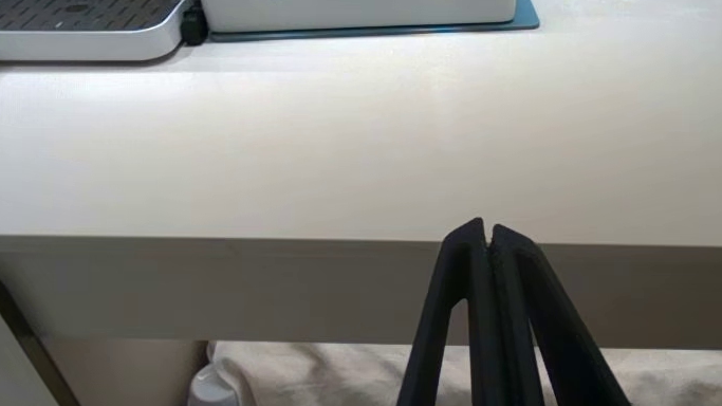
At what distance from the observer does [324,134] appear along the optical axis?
50.2 centimetres

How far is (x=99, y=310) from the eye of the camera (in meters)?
0.477

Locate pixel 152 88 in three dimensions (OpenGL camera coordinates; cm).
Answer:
(-16.4, 8.9, -57.9)

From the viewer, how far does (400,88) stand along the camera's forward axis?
0.550 metres

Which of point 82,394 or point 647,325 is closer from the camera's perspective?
point 647,325

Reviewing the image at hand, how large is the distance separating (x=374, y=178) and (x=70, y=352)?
285 mm

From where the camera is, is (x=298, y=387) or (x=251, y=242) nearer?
(x=251, y=242)

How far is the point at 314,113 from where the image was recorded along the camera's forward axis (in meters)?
0.528

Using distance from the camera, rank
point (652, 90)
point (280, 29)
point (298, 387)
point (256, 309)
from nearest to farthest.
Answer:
point (256, 309)
point (652, 90)
point (280, 29)
point (298, 387)

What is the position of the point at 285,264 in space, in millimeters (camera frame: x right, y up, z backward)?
(-45, -38, -423)

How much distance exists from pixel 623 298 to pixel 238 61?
0.372 m

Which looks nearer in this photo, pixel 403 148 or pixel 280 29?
pixel 403 148

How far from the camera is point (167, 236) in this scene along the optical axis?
0.423m

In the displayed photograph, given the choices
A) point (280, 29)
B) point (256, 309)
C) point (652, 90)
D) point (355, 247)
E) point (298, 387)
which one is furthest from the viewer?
point (298, 387)

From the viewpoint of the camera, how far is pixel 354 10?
623 mm

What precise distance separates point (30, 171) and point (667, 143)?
1.425 ft

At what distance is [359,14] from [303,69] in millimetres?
82

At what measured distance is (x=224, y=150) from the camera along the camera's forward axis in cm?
49.6

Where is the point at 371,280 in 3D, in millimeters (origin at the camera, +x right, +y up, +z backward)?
(7, -48, -423)

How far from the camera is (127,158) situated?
0.497 meters

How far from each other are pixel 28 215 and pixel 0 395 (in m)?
0.177

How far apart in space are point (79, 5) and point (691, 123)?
0.523 meters

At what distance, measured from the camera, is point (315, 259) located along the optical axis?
41.8cm
